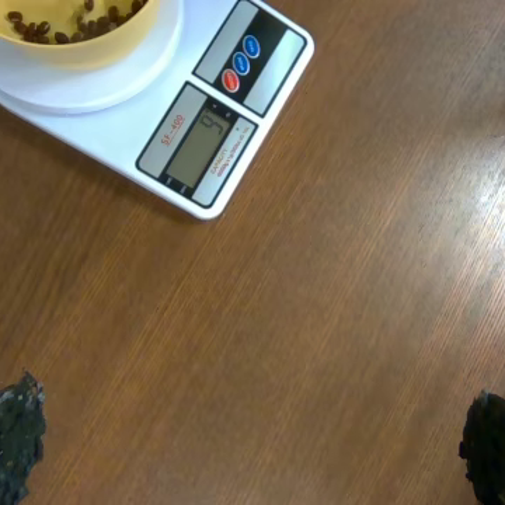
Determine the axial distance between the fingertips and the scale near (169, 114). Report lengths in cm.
Roughly 23.3 centimeters ahead of the tips.
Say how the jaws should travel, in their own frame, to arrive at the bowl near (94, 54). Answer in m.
The hand-frame displacement from the fingertips to the bowl near (94, 54) is 0.092 meters to the left, 0.061 meters up and 0.203 meters forward.
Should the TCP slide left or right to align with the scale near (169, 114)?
Left!
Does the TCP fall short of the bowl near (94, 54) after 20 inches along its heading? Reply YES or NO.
NO
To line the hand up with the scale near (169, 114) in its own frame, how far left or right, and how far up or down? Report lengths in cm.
The gripper should go 6.0 centimeters to the left and 2.3 centimeters up.
